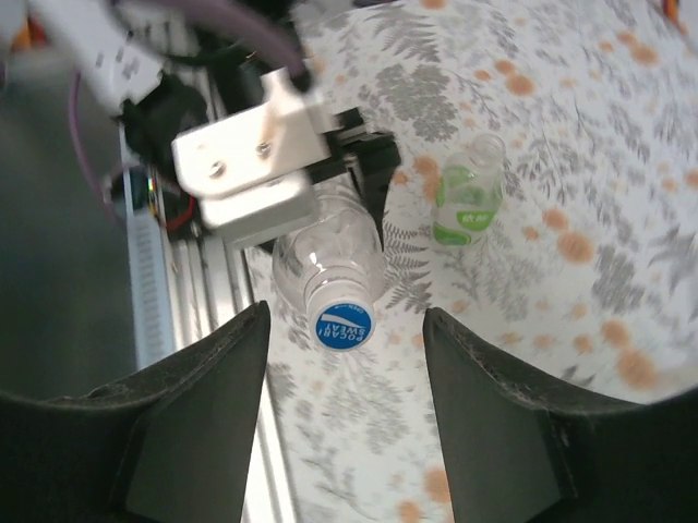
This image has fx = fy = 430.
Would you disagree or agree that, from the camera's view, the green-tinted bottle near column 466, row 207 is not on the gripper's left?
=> Agree.
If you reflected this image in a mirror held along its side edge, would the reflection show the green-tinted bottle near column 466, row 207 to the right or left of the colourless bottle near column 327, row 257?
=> Left.
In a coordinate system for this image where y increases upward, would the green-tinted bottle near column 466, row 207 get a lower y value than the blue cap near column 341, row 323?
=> No.
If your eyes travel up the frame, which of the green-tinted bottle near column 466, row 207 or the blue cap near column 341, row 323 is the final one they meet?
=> The green-tinted bottle.
